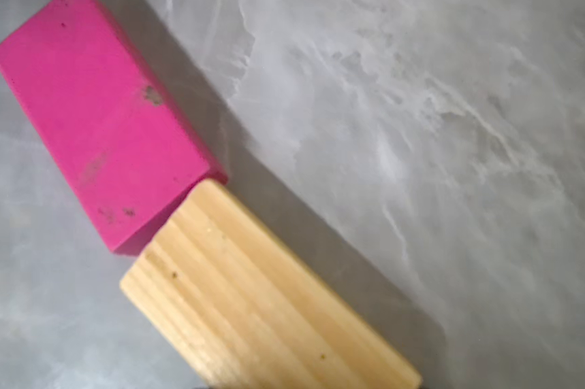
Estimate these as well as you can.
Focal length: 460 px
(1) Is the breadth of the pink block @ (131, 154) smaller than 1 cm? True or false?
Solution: False.
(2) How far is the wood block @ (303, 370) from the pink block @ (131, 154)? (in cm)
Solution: My estimate is 5.7 cm.
